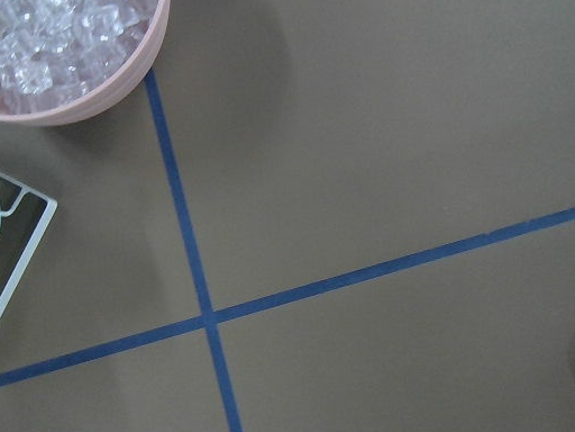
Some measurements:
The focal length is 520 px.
i need the depth for pixel (x=180, y=376)
(in inches) Round it.
Answer:
16 inches
What depth does the camera see pixel (x=574, y=194) at? (in inches) Round it.
Answer:
17 inches
Which object lies further away from the lens, pixel (x=181, y=28) or pixel (x=56, y=19)?
Answer:
Pixel (x=181, y=28)
How far into the scene is pixel (x=359, y=82), counting from the camera? (in inches) Round it.
Answer:
17 inches
Find the distance between pixel (x=5, y=155) and the camera. (in inches) Round it.
Answer:
17 inches
distance from camera to pixel (x=169, y=390)? (in inches) Round it.
Answer:
16 inches
